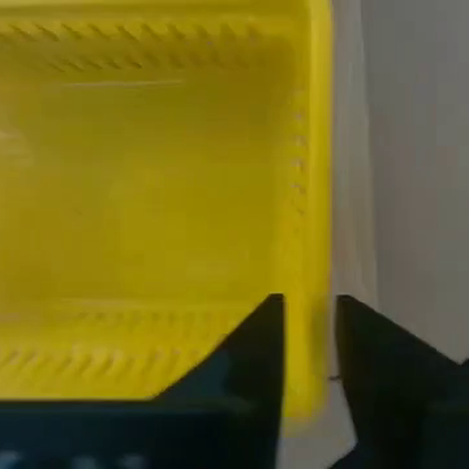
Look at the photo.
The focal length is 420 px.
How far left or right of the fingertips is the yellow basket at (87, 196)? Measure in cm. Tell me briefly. Best guess: 9.4cm left.
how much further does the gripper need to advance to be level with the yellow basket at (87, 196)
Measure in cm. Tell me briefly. Roughly 8.8cm ahead of the tips.
